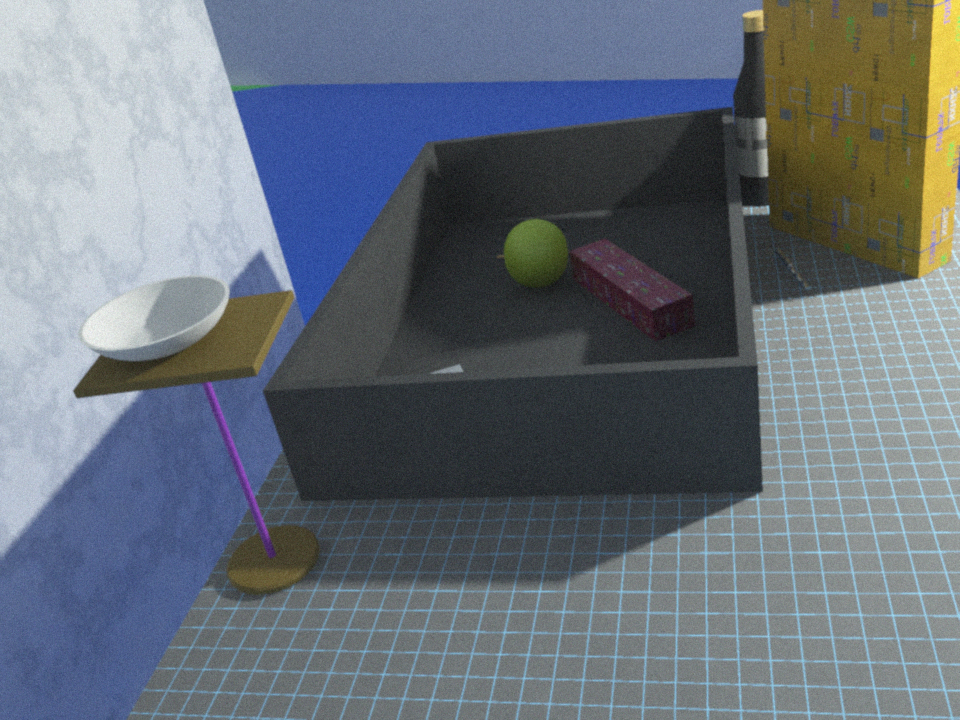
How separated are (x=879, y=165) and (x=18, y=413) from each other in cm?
90.8

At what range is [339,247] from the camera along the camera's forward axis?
3.59m

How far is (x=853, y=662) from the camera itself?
2.046 feet

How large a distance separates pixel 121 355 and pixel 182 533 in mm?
658

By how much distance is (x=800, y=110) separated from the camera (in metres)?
1.06

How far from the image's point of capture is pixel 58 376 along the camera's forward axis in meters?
1.04

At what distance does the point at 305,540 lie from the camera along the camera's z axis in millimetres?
815

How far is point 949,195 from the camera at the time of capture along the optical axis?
3.237ft

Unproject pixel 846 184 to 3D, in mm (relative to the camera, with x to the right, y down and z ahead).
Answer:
(393, -188, 1045)

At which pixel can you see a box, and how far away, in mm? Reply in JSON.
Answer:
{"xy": [633, 289], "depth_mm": 1018}

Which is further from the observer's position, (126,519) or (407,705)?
(126,519)

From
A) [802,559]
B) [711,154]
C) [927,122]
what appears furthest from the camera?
[711,154]

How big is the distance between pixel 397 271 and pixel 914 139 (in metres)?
0.56

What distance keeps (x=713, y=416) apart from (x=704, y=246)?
457mm

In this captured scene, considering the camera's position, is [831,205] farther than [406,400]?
Yes

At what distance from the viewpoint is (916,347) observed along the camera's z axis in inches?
35.76

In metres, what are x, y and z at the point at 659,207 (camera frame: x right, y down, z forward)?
(0.236, -0.200, 1.279)

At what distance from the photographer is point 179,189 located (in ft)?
4.23
